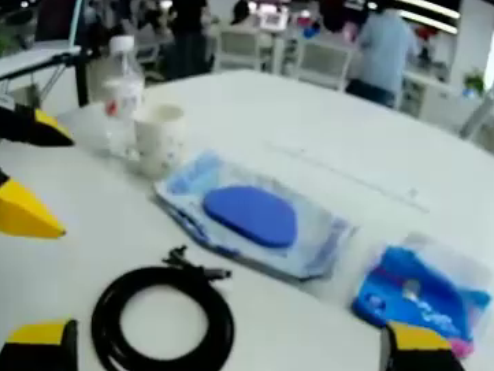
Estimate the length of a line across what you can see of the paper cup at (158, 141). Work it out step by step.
Real size ≈ 6.0 cm
Endpoints: (135, 143), (183, 139)
Apparent size = √((183 - 135)² + (143 - 139)²) = 48 px
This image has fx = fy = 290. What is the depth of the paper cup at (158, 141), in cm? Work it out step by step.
Distance from the camera = focal length × real size / apparent size = 290 × 6.0 / 48 = 36.2 cm
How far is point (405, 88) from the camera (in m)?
2.683
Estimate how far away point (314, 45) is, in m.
2.187
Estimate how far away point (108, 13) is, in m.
4.336
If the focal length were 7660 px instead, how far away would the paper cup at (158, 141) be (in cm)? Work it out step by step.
Distance from the camera = focal length × real size / apparent size = 7660 × 6.0 / 48 = 957.5 cm
